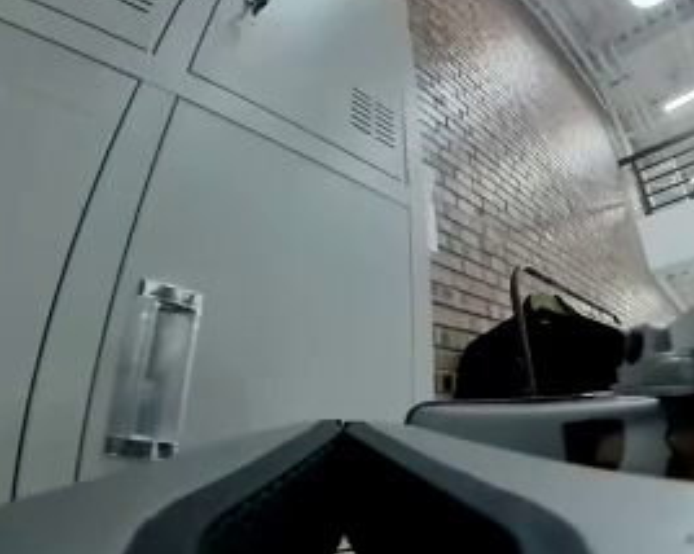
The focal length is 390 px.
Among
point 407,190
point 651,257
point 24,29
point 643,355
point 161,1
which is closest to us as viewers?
point 643,355

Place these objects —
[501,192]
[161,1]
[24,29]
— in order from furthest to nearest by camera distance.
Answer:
[501,192] → [161,1] → [24,29]

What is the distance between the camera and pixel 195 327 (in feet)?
0.785

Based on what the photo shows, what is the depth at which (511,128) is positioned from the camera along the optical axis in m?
1.877

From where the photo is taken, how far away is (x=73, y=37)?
0.215 metres

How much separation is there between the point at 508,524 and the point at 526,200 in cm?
189.6

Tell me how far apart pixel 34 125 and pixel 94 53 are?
0.255 ft

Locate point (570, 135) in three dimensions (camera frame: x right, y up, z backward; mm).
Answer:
(1776, 1067, -2713)

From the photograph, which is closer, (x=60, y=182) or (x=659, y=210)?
(x=60, y=182)

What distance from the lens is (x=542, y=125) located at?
2274 millimetres

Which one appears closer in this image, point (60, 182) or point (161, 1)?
point (60, 182)

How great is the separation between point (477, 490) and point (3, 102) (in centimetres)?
30.3

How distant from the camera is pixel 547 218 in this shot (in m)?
1.853

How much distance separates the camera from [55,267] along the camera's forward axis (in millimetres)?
191

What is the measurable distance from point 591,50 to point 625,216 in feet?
8.676

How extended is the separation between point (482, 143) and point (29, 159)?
1686 mm

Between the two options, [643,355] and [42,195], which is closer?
[643,355]

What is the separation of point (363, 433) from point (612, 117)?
237.78 inches

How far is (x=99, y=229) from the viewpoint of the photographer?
0.212 metres

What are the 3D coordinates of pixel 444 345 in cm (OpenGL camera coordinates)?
(26.8, -19.2, -107.1)

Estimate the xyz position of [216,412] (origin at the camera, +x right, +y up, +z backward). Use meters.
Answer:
(-0.081, -0.087, -0.235)

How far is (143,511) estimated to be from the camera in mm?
67

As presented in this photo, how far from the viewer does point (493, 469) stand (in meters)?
0.080
